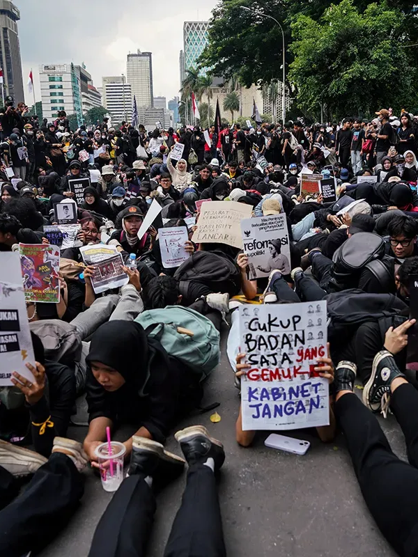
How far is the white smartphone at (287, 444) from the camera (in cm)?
328.7
